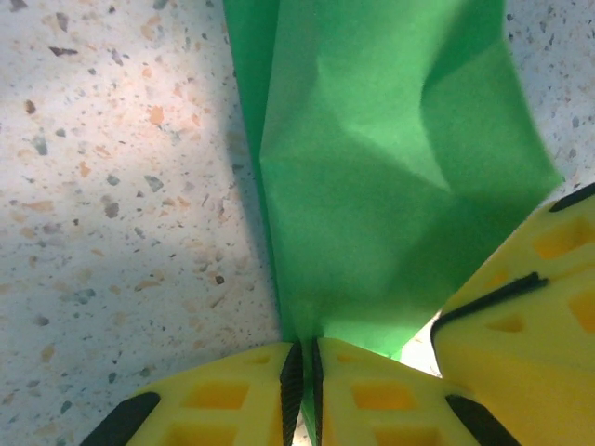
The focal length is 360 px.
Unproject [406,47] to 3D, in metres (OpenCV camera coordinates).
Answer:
(0.027, -0.043, 0.089)

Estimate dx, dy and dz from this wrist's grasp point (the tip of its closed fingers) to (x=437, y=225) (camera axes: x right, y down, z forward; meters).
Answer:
(0.038, -0.033, 0.009)

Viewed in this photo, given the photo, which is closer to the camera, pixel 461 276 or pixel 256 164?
pixel 256 164

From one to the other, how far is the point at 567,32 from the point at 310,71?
0.09 meters

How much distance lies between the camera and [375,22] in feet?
0.27

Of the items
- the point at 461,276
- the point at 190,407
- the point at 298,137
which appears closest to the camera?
the point at 190,407

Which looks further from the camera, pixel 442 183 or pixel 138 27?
pixel 442 183

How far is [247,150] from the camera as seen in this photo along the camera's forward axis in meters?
0.08

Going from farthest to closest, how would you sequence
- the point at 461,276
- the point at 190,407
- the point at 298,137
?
the point at 461,276, the point at 298,137, the point at 190,407

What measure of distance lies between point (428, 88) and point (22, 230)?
0.327 feet

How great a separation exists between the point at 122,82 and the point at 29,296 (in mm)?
45

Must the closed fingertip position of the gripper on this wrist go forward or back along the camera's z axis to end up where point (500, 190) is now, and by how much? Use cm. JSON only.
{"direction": "forward", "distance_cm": 1.8}

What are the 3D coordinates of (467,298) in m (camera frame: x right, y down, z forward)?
(0.032, 0.014, 0.068)

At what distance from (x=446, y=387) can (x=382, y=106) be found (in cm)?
6.4

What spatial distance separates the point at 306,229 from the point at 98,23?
0.195 ft

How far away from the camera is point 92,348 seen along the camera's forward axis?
0.243 feet

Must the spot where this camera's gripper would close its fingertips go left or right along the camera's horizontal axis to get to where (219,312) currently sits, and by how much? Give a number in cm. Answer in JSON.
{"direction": "left", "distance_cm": 1.9}

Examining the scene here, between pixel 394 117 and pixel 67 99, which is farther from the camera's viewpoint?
pixel 394 117

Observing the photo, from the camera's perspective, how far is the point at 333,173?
0.09 meters

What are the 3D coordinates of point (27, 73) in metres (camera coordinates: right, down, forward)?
(-0.049, -0.027, 0.065)

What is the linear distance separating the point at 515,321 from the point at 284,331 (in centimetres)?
5.2

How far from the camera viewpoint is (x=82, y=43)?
6.8cm

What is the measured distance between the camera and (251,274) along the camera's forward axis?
85 mm

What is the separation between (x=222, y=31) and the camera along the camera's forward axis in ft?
0.25

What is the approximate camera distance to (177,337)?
80 mm

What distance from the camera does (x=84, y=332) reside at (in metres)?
0.07

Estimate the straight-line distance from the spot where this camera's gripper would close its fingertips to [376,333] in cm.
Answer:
2.2
